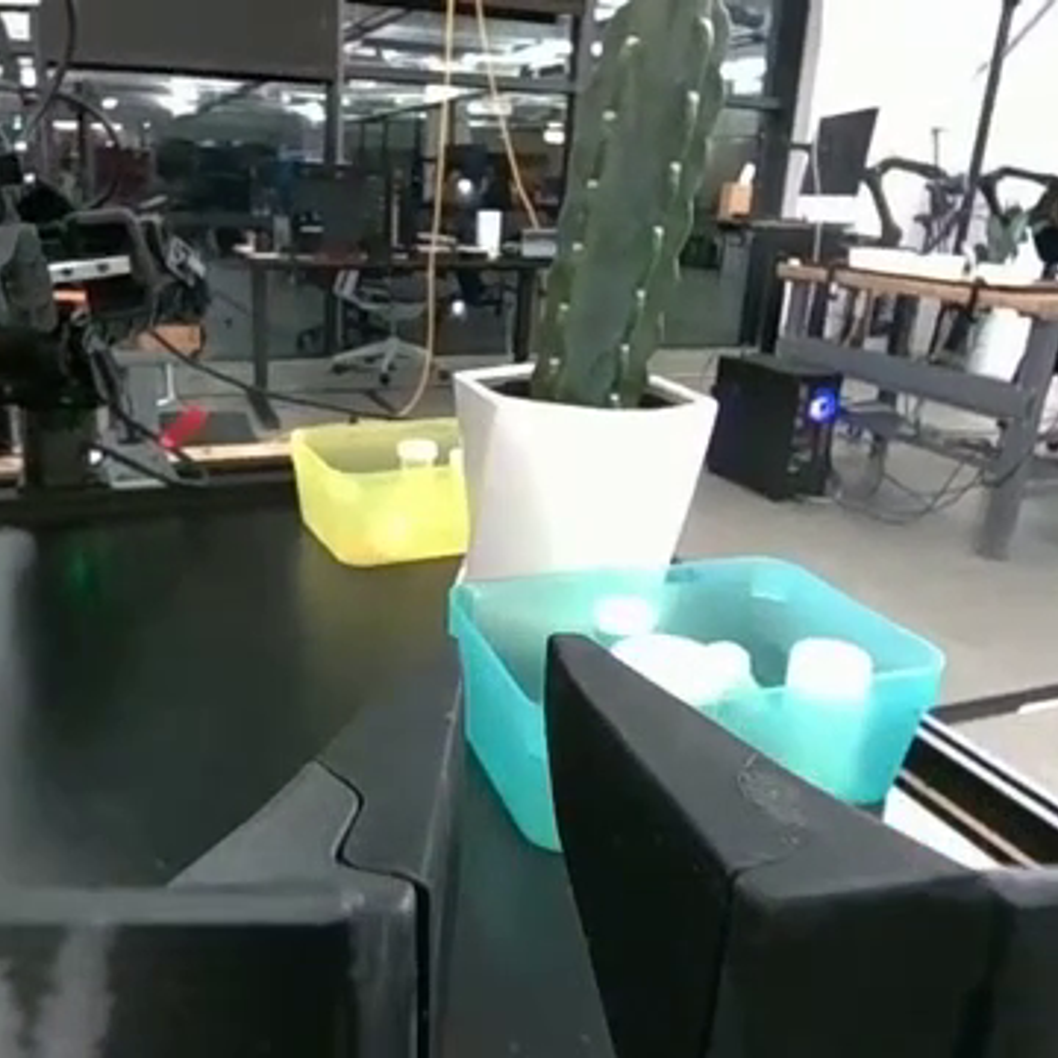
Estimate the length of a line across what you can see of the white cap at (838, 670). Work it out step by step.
Actual span ≈ 3.1 cm
Endpoints: (789, 670), (871, 670)
Span in the image = 871 − 789 = 82 px
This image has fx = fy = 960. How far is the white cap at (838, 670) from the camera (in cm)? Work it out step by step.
Depth = focal length × actual span ÷ span in the image = 960 × 3.1 ÷ 82 = 36.3 cm
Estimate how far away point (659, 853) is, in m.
0.071
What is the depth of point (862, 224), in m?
3.723
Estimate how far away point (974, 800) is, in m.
0.388
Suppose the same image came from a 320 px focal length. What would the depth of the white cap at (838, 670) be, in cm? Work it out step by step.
Depth = focal length × actual span ÷ span in the image = 320 × 3.1 ÷ 82 = 12.1 cm
